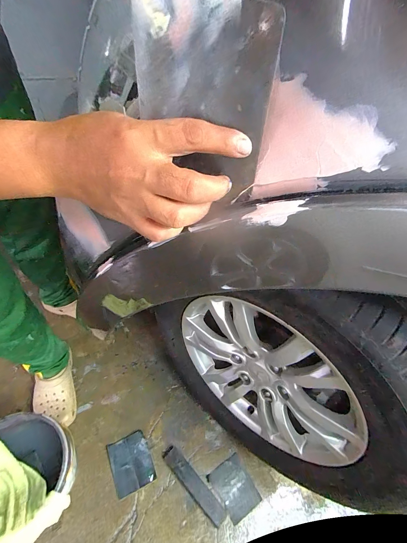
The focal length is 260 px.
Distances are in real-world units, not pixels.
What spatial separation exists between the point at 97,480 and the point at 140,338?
44.2cm

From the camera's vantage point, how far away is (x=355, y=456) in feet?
1.767

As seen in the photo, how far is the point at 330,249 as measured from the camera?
28.94 inches

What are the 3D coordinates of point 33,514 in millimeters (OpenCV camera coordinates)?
(-342, 489, 530)

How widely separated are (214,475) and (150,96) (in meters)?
0.995

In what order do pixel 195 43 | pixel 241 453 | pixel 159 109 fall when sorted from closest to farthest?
1. pixel 195 43
2. pixel 159 109
3. pixel 241 453

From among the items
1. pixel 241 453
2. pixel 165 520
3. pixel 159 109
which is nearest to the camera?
pixel 159 109

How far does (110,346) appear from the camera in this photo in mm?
1001

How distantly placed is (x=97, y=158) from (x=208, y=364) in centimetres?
75.0

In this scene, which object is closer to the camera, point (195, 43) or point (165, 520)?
point (195, 43)

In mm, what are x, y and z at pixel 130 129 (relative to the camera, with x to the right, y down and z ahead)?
(-51, -99, 184)

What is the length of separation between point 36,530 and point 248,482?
0.583m

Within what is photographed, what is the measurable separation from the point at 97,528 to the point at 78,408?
0.311 meters

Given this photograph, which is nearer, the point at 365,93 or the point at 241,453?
the point at 365,93

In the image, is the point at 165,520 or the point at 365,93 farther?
the point at 165,520

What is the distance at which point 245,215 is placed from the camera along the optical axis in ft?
0.750

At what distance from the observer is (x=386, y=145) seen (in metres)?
0.191

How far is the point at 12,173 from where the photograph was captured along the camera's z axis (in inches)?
8.23

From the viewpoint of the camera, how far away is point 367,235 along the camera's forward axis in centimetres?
67.9

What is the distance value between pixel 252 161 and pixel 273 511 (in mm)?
1015

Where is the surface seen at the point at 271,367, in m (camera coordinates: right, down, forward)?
(0.160, 0.227, 0.622)

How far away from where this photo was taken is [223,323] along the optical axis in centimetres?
62.1

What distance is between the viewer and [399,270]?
2.084 feet
